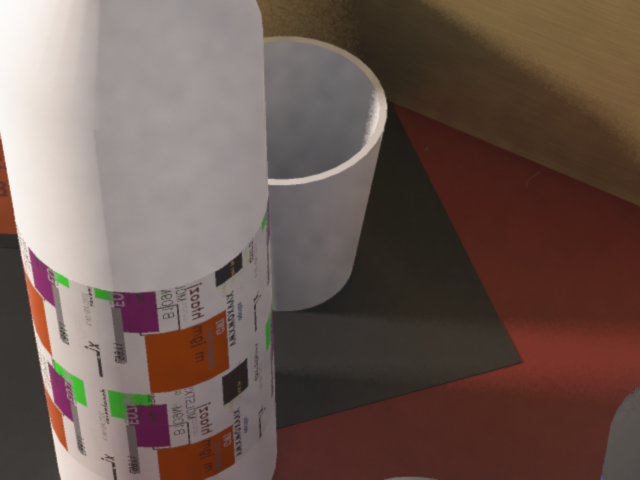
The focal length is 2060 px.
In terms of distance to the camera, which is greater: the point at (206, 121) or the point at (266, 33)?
the point at (266, 33)

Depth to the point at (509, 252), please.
902 millimeters

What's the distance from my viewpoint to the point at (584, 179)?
924 millimeters

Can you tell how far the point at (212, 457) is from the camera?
767 millimeters

